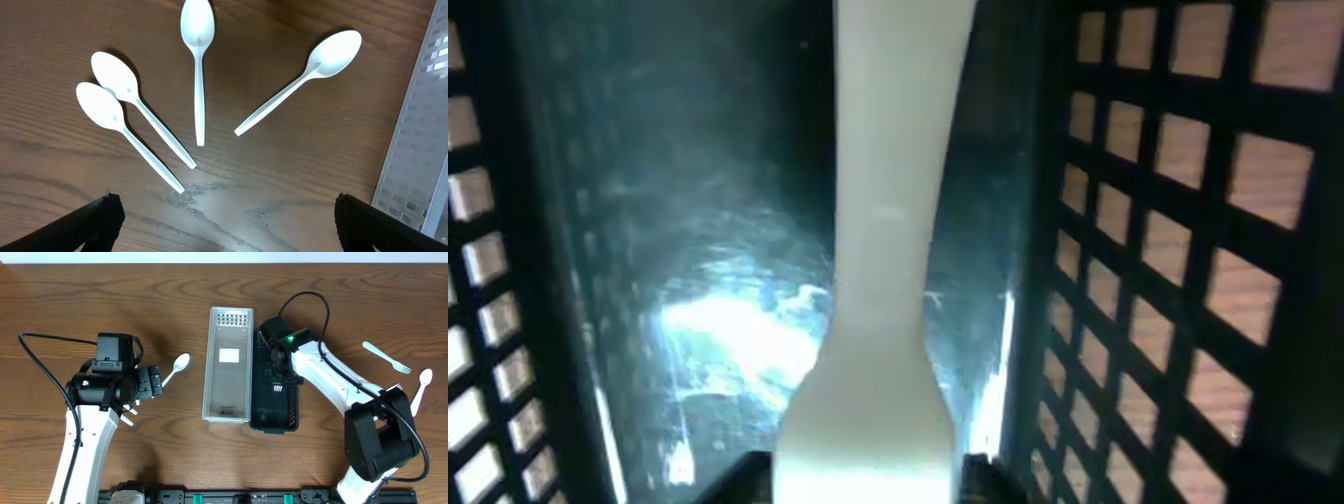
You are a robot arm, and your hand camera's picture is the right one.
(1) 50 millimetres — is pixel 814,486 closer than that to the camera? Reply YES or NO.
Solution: NO.
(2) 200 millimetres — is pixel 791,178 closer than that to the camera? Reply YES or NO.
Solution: YES.
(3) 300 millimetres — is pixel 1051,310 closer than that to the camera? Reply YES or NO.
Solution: YES.
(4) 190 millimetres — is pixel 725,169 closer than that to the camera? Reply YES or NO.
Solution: YES.
